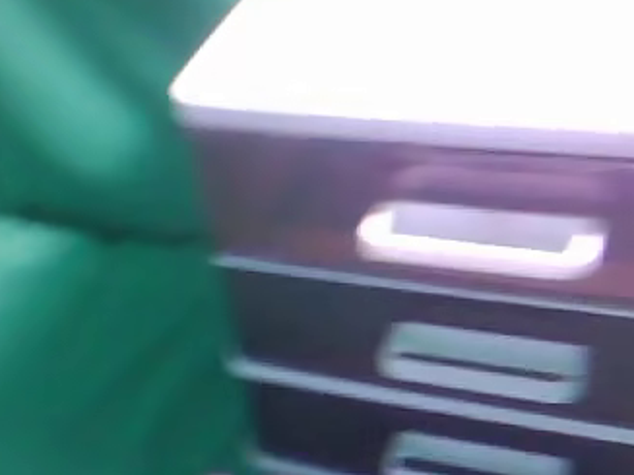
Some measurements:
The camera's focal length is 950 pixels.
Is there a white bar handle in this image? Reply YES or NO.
YES.
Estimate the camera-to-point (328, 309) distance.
Roughly 53.3 centimetres.
